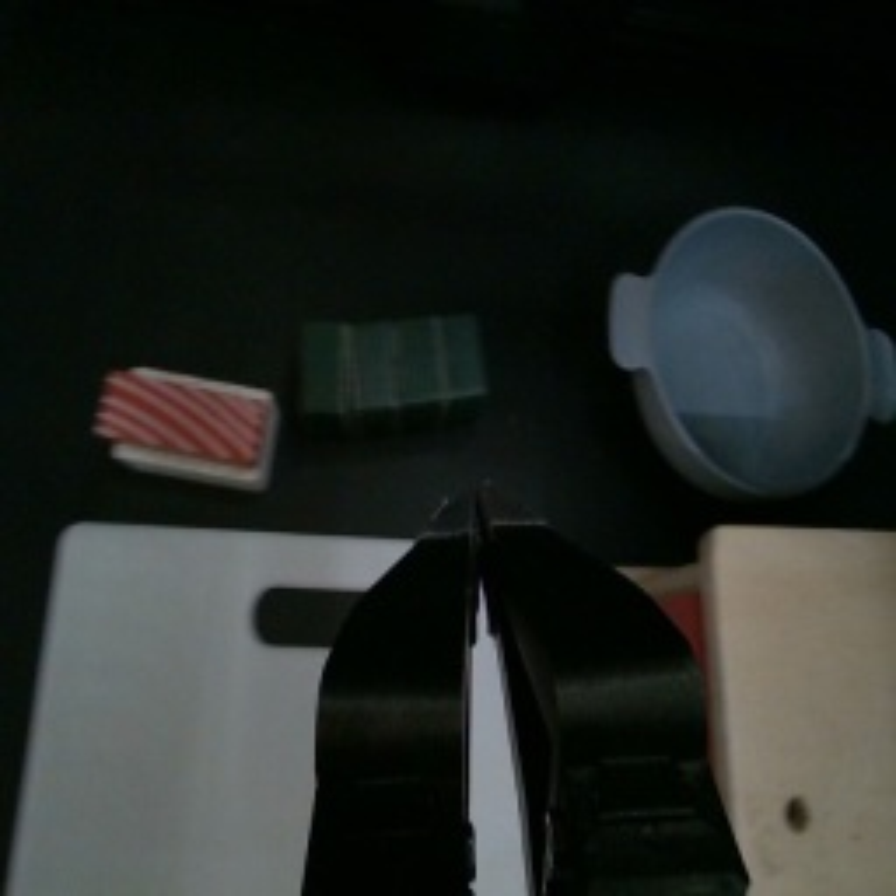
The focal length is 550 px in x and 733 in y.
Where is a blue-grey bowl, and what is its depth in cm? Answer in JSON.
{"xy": [747, 341], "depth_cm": 33.9}
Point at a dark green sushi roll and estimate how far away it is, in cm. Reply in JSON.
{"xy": [386, 369], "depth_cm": 28.9}
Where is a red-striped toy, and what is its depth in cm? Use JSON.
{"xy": [187, 425], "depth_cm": 28.1}
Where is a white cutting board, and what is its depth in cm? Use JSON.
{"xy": [197, 684], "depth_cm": 27.6}
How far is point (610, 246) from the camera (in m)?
0.354
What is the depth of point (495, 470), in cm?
31.3
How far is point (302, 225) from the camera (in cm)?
33.8
